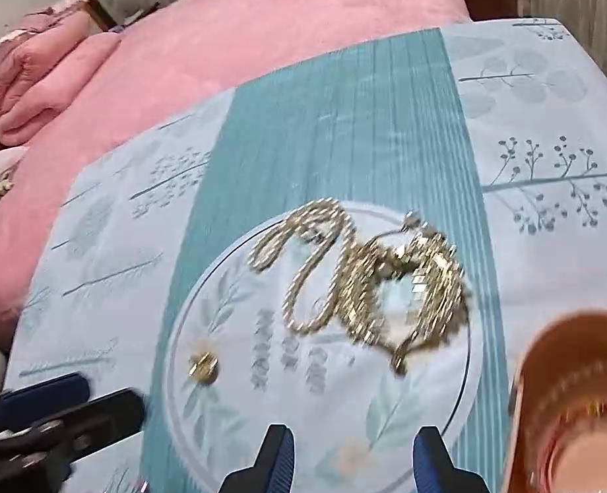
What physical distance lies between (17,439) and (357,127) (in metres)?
0.300

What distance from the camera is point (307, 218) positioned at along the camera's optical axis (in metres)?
0.280

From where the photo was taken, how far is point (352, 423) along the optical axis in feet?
0.621

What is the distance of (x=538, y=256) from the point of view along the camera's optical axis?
0.196 m

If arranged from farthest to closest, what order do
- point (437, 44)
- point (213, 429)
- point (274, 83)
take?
point (274, 83) → point (437, 44) → point (213, 429)

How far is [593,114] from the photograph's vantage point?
0.773 feet

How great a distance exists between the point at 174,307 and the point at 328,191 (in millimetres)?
140

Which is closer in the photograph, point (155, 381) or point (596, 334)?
point (596, 334)

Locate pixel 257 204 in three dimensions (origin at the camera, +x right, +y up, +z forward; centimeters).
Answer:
(-3.5, 3.3, 31.1)

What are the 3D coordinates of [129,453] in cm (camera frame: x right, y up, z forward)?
(-12.8, -13.6, 23.9)

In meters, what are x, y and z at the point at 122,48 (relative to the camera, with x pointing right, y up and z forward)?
(-0.874, 0.996, 1.651)

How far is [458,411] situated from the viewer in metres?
0.170

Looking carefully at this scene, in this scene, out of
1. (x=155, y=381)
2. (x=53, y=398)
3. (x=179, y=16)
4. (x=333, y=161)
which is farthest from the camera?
(x=179, y=16)

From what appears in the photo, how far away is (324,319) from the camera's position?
229 millimetres

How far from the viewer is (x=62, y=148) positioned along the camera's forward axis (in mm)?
1139

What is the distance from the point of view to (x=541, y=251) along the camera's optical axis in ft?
0.648

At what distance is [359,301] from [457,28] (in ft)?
1.046

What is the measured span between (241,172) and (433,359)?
0.228 meters

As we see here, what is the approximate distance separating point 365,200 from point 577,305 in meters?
0.149

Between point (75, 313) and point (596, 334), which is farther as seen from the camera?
point (75, 313)

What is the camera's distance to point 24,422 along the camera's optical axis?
0.475 feet

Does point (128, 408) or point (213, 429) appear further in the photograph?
point (213, 429)

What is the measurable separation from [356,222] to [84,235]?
337mm
